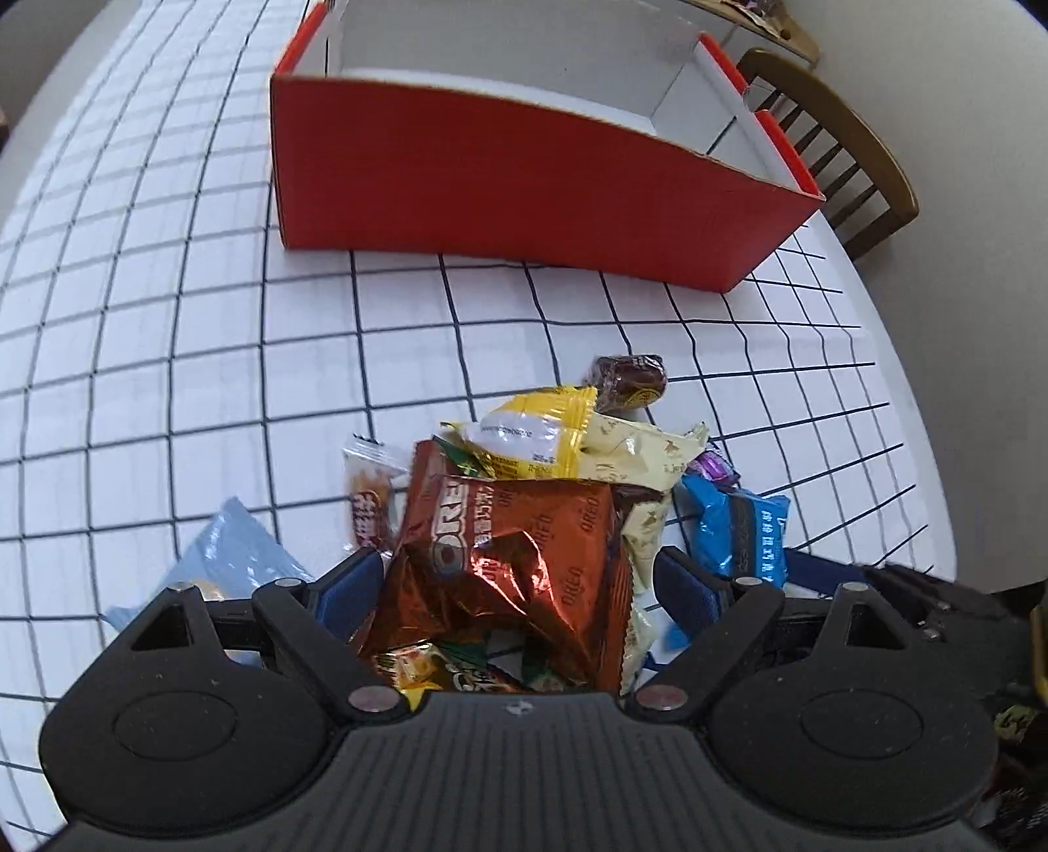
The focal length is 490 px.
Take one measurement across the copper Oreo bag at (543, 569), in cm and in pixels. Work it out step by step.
True span ≈ 7.3 cm
Edges: (397, 549), (631, 582)
Span in the image = √((631 - 397)² + (582 - 549)²) = 236 px
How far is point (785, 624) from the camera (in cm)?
8.5
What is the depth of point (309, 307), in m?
0.222
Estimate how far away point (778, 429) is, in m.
0.290
